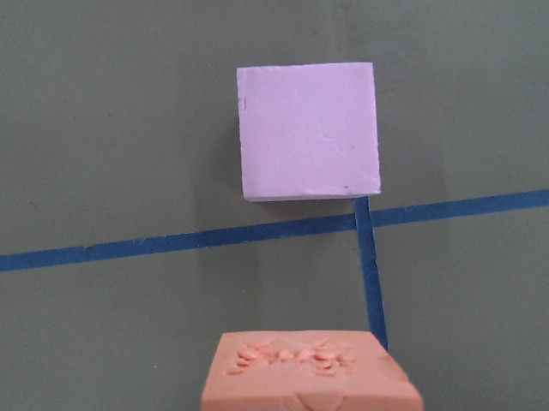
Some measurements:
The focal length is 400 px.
From this vantage point, how far off is pixel (358,367)?
The camera is 12.7 cm from pixel (358,367).
Check whether the distance from the camera to pixel (406,56) is below 10 cm.
no
Work out how far pixel (406,56) is from pixel (228,369).
They're about 20.5 cm apart.
I want to know how far pixel (520,164) is from the camera.
It's roughly 23.9 cm from the lens.
closest to cam between pixel (406,157) and pixel (228,369)?
It looks like pixel (228,369) is nearer.
Determine the distance from pixel (406,157) to pixel (388,235).
Estimated: 4.8 cm.
depth of pixel (388,235)
Looks like 23.8 cm.
Does pixel (426,320) lie beyond 46 cm of the camera?
no
